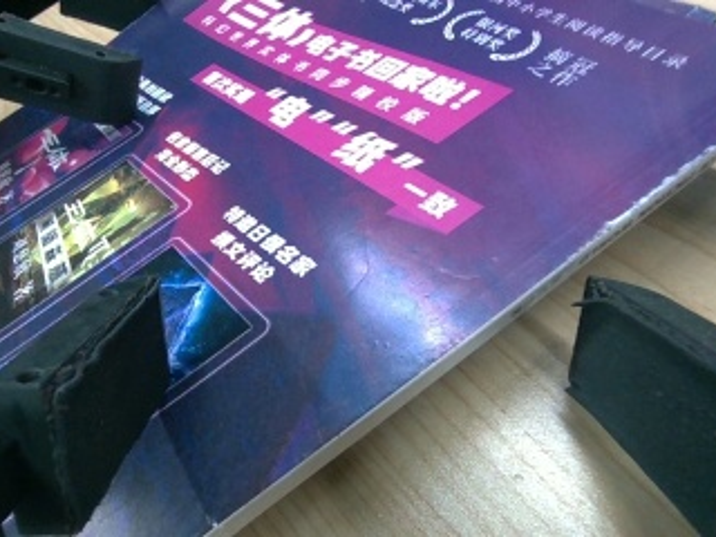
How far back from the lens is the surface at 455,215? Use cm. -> The depth is 9.3 cm.
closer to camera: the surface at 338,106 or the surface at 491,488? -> Closer: the surface at 491,488
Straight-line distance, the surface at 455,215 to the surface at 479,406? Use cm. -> About 4.6 cm apart.
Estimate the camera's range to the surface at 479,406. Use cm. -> 11.2 cm, roughly.
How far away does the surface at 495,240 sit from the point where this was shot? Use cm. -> Estimated at 9.5 cm.
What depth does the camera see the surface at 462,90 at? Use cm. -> It's 11.4 cm away.
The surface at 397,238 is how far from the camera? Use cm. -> I'd say 9.7 cm.
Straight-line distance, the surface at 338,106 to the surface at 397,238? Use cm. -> Approximately 5.0 cm.
